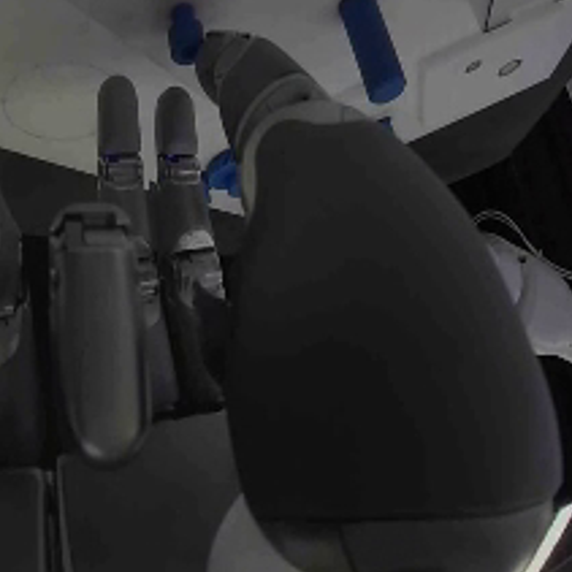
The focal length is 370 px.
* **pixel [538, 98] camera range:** 15.1 in
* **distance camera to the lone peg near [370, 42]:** 4.8 in
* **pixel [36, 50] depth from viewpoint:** 4.3 in
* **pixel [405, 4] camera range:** 6.1 in
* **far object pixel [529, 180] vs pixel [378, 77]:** pixel [529, 180]
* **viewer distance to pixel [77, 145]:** 7.2 in
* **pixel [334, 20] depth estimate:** 5.4 in
